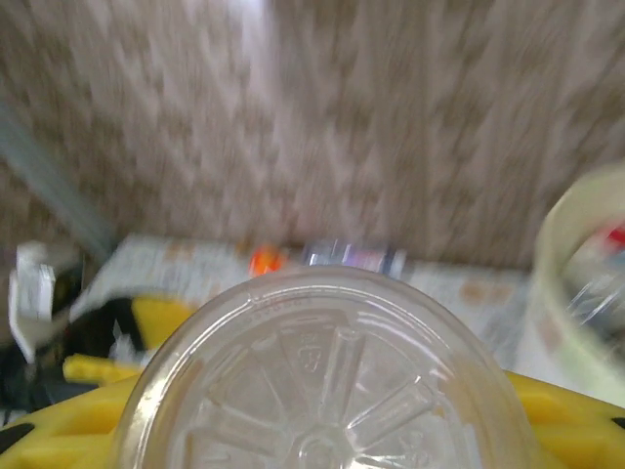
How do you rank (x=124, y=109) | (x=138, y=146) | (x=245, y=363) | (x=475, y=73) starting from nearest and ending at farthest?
(x=245, y=363) → (x=475, y=73) → (x=124, y=109) → (x=138, y=146)

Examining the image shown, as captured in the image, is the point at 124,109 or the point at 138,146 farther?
the point at 138,146

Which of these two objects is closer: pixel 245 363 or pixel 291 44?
pixel 245 363

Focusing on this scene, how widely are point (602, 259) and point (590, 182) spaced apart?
0.070 m

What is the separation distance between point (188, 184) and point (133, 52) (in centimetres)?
23.9

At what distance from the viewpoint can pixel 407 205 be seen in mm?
595

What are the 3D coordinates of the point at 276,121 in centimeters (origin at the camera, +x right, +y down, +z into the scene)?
(-5.5, -16.1, 54.6)

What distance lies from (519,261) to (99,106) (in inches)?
28.74

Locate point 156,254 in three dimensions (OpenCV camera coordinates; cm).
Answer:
(-35.2, 4.5, 84.3)

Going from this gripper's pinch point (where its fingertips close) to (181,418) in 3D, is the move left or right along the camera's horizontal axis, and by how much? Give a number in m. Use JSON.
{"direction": "left", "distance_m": 0.026}

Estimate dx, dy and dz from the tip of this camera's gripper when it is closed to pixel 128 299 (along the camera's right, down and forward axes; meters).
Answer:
(-0.177, 0.026, 0.264)

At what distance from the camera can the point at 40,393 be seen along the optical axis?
25.2 centimetres

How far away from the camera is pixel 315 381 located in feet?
0.254

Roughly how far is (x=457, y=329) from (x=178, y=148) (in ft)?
2.105

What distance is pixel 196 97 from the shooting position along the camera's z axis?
55.3 centimetres

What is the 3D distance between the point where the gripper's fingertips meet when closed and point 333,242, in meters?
0.611

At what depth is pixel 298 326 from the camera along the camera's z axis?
3.16 inches

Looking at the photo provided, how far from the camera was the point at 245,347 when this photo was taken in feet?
0.255

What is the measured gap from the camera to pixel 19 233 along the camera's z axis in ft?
2.437

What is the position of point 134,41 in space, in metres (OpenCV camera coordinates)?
(-0.246, -0.261, 0.512)

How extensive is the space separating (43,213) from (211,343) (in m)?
0.898

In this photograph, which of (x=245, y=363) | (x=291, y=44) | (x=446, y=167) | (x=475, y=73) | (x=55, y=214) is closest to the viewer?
(x=245, y=363)

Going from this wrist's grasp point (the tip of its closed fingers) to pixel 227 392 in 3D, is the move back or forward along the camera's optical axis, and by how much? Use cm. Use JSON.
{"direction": "back", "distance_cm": 1.9}

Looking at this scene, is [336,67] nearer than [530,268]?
Yes

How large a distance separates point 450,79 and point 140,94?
44.7 centimetres

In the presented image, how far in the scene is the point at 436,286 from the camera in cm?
63.8

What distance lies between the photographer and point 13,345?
11.67 inches
